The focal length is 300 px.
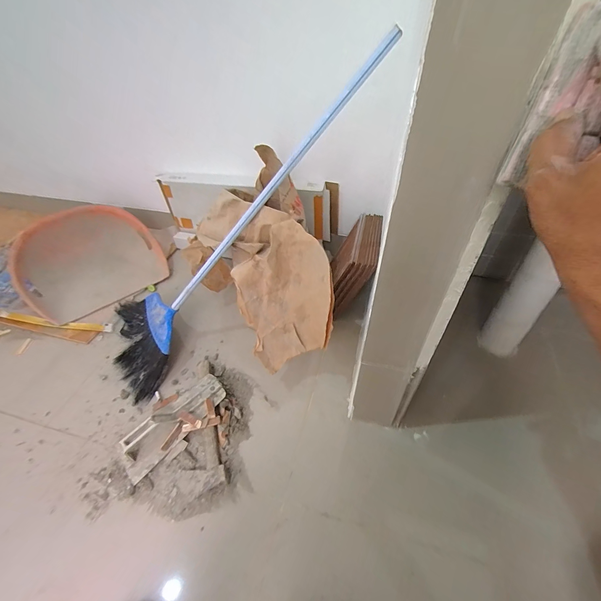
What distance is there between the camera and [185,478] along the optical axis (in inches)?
24.74

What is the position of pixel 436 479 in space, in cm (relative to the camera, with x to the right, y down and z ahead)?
(27.7, 36.6, 61.8)

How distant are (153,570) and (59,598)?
0.523 ft

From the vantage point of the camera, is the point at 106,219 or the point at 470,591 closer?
the point at 470,591

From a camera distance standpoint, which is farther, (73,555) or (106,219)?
(106,219)

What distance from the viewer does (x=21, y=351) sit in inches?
36.38

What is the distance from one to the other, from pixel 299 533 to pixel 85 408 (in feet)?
1.966

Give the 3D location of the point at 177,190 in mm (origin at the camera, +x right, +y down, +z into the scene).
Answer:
(-469, -418, 1150)

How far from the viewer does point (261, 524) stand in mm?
580

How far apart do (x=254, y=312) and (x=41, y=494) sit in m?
0.575

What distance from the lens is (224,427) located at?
0.699 metres

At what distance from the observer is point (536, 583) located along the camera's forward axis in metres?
0.493

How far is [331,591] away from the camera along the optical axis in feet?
1.707

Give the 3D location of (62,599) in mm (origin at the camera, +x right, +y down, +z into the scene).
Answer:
(-407, 511, 516)

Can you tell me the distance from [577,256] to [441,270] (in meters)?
0.182

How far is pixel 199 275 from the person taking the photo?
2.504ft

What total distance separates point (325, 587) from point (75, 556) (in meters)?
0.459

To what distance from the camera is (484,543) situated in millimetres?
539

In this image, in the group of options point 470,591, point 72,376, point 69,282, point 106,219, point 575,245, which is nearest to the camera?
point 575,245

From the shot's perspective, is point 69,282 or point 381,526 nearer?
point 381,526

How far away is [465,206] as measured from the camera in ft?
1.038

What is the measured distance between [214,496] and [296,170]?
2.757 feet

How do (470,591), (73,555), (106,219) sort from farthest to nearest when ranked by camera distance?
1. (106,219)
2. (73,555)
3. (470,591)
